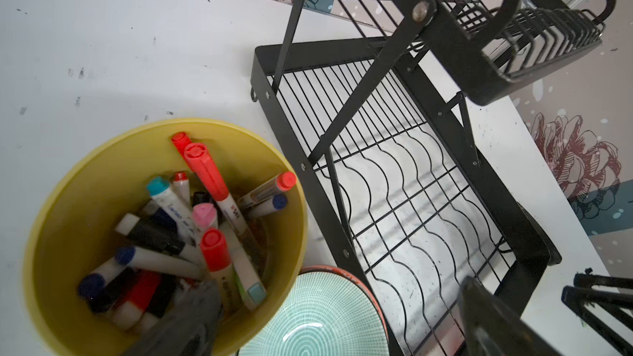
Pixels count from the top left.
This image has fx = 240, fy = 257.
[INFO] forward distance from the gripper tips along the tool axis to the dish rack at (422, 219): 21.7cm
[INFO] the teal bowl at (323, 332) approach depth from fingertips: 6.4cm
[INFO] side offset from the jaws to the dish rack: Right 12.9cm
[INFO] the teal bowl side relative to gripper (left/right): Left
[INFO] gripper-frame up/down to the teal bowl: Down 14.5cm
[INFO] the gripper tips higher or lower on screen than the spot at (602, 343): Higher
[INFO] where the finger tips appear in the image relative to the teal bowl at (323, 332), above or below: Above
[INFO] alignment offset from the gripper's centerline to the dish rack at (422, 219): Right 12.9cm and down 16.3cm
